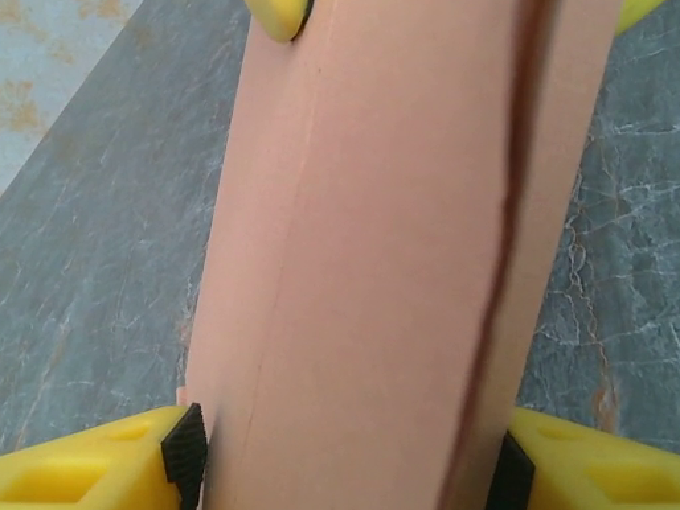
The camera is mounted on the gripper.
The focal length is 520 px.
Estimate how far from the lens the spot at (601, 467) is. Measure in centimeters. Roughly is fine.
7 centimeters
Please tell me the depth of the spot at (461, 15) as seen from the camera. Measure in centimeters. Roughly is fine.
6 centimeters
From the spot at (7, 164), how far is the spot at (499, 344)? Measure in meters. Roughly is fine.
0.53 meters
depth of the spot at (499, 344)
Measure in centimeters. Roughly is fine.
7 centimeters
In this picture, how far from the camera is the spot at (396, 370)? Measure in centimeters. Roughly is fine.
7 centimeters
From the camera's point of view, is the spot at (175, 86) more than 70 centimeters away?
Nope
